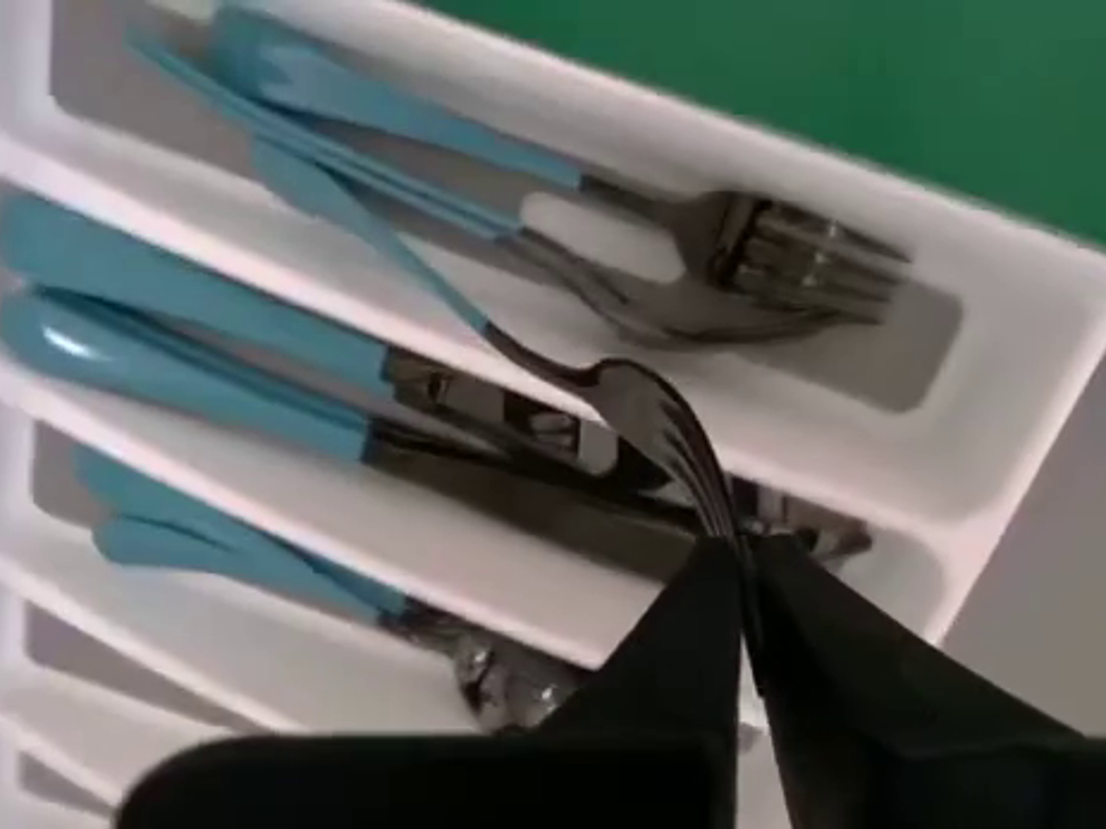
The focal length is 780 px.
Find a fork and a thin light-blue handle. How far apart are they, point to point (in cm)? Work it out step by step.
Fork: pixel (770, 252), depth: about 17.0 cm
Thin light-blue handle: pixel (166, 533), depth: about 22.1 cm
Offset across the image: about 18.0 cm
Depth offset = 22.1 - 17.0 = 5.1 cm
Straight-line distance = sqrt(offset across the image^2 + depth offset^2) = sqrt(18.0^2 + 5.1^2) = 18.7 cm
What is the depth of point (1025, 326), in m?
0.153
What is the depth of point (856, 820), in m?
0.061
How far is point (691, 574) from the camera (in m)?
0.091
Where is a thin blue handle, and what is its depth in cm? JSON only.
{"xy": [87, 342], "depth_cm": 20.0}
